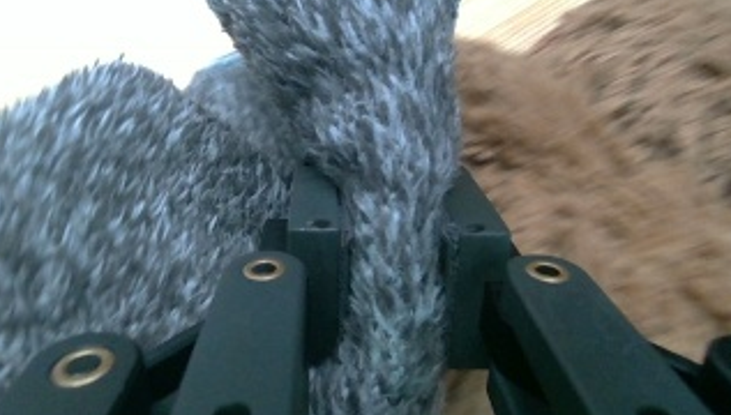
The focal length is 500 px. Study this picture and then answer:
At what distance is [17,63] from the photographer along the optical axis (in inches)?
10.16

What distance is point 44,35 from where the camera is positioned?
0.268m

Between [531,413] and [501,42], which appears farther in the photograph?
[501,42]

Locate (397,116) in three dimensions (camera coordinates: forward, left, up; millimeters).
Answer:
(91, -6, 16)

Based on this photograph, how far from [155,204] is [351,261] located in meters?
0.060

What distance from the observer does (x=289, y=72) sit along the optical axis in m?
0.095

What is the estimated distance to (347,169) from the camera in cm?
9.2

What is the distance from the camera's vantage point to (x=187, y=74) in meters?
0.260

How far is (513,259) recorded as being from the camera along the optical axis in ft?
0.263

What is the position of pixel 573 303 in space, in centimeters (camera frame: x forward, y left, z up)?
(7.0, -2.9, -1.3)

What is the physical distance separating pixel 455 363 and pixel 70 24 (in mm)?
290

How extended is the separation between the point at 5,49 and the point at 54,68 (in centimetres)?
3.3

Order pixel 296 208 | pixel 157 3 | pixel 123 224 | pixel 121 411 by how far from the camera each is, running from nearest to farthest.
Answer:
1. pixel 121 411
2. pixel 296 208
3. pixel 123 224
4. pixel 157 3

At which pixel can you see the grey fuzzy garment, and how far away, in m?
(353, 74), 0.092 m

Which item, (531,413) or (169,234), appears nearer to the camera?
(531,413)

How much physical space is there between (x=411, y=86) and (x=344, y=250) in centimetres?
3.2

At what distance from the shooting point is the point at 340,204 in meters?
0.093

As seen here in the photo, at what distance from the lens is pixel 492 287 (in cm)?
8.3
